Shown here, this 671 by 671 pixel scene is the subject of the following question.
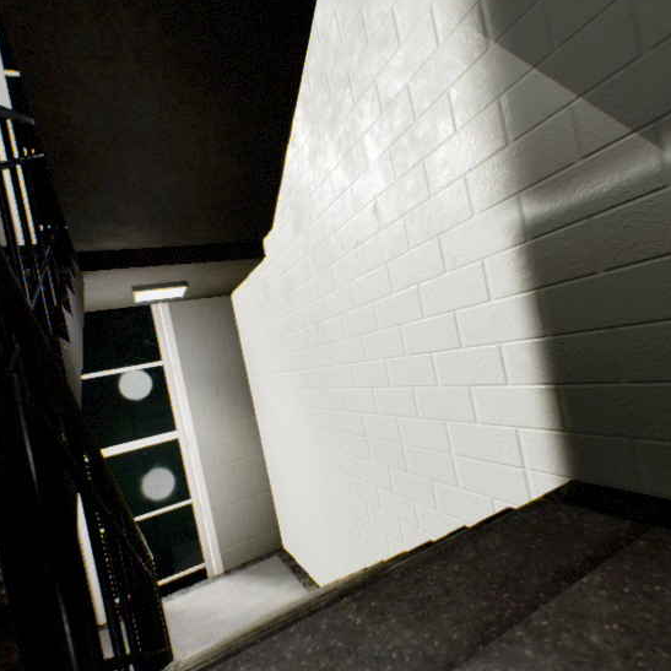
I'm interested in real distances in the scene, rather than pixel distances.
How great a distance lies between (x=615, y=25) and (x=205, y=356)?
4.60 m

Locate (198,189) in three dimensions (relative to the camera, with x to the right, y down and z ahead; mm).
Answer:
(-993, -1041, 2873)

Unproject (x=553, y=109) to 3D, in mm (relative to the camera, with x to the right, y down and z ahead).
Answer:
(661, -680, 1246)

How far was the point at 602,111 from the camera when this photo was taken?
113cm

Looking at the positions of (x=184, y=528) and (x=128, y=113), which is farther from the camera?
(x=184, y=528)

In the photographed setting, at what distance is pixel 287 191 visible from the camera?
305 cm

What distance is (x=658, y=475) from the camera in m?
1.12

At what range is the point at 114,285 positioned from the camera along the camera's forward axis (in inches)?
140

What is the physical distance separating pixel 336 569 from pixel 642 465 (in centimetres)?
302

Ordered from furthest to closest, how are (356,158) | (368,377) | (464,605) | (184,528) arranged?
(184,528) → (368,377) → (356,158) → (464,605)

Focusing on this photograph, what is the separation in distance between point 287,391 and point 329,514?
1190mm

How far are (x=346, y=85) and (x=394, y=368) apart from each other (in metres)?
1.54

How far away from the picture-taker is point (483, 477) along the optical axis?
1.71 m

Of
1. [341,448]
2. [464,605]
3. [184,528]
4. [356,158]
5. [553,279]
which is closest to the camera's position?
[464,605]

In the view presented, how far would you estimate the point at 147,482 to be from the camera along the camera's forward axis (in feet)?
14.9

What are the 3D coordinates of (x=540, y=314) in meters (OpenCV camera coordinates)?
(0.71, -0.07, 1.37)

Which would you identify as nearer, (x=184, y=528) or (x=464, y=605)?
(x=464, y=605)

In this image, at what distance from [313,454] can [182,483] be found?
87.9 inches

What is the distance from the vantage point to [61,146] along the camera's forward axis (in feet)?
7.58

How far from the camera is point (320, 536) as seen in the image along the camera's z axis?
145 inches

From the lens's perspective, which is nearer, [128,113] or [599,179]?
[599,179]

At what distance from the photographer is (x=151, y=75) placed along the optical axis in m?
2.23

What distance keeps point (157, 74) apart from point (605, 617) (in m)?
2.90
